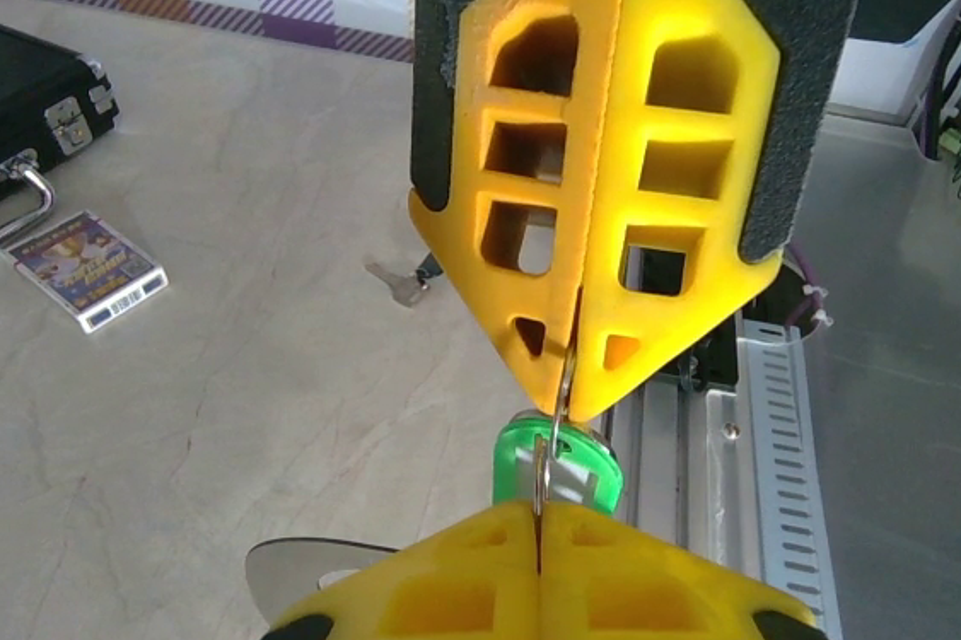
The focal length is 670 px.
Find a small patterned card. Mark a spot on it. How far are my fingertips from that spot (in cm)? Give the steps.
Where the fingertips would meet: pixel (539, 542), depth ≈ 9.3 cm
Small patterned card: pixel (77, 260), depth ≈ 44.4 cm
Forward = object depth − fingertip depth = 44.4 − 9.3 = 35.1 cm
Right of the fingertips ≈ -30.6 cm
Down from the fingertips ≈ -5.4 cm
Distance = √(forward² + right² + down²) = √(35.1² + (-30.6)² + (-5.4)²) = 46.9 cm
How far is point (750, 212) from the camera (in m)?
0.085
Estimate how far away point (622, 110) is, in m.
0.082
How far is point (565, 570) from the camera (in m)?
0.072
